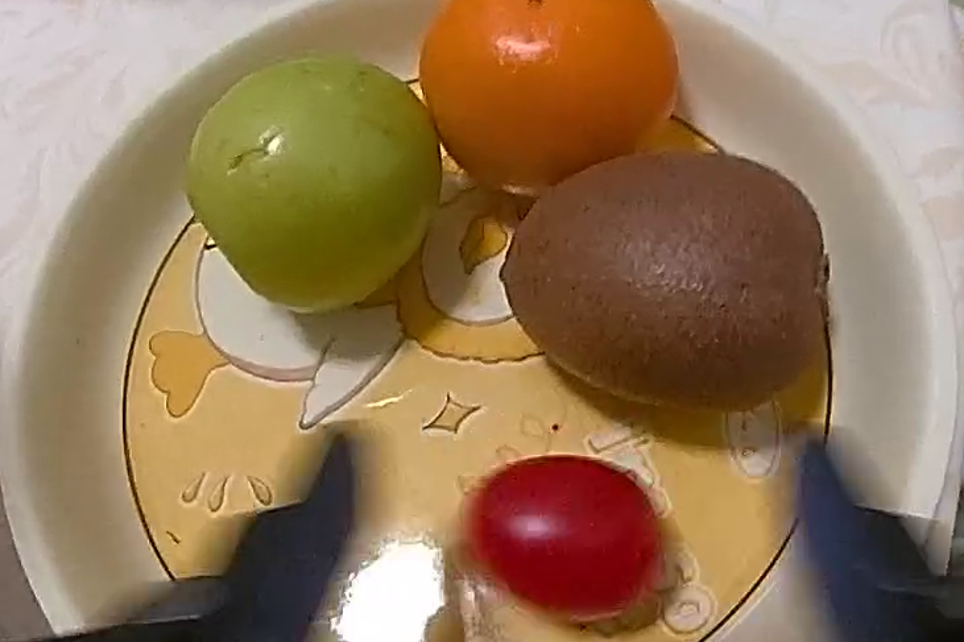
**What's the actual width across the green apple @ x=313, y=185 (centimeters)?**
Approximately 5.2 cm.

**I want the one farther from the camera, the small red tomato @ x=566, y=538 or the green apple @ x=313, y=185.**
The green apple.

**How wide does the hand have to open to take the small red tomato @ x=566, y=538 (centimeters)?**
Approximately 3.6 cm.

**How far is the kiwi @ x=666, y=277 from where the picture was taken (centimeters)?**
Approximately 14.2 cm.

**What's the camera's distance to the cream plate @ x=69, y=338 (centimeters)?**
Approximately 16.2 cm.

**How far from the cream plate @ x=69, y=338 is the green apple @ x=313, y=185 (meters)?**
Approximately 0.078 m.

